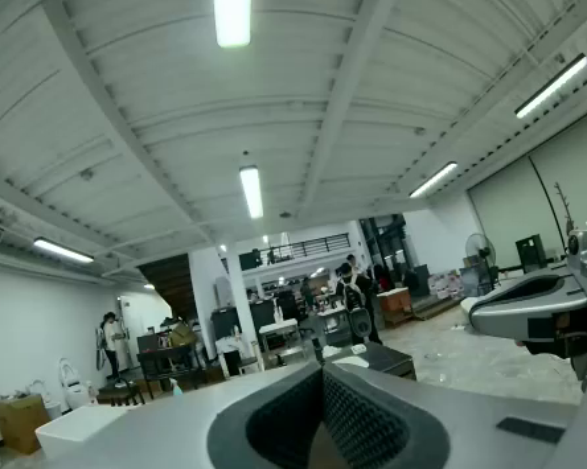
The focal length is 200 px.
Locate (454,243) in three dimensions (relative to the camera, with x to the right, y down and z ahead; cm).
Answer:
(425.9, 11.8, 434.8)

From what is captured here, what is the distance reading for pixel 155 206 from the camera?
2.741 metres

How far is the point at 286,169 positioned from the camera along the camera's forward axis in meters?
2.768

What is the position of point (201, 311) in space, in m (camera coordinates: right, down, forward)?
(-1.916, 1.509, 3.766)

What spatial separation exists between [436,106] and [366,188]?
2063mm

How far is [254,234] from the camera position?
13.834 feet

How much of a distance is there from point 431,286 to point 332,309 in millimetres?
3014

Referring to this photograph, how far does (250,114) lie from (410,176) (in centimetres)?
320.1

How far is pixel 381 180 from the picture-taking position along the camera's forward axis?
140.66 inches

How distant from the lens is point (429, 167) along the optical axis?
3.196 metres

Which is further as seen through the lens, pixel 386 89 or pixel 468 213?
pixel 468 213

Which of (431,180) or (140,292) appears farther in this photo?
(140,292)

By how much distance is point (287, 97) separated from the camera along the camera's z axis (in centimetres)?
168.4

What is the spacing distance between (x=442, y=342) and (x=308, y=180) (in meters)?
3.144

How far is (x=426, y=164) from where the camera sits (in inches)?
122.10

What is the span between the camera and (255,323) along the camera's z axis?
3840 mm

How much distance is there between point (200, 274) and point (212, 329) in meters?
1.253

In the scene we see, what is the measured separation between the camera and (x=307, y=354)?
3409 mm

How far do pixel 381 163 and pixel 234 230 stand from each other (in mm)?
3062

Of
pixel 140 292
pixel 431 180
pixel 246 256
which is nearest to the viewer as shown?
pixel 431 180

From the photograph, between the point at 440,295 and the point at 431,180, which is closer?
the point at 431,180

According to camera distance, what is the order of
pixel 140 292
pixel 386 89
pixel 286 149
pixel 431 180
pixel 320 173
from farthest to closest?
pixel 140 292, pixel 431 180, pixel 320 173, pixel 286 149, pixel 386 89

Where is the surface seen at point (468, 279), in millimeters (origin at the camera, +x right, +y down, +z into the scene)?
(4027, 921, 3500)
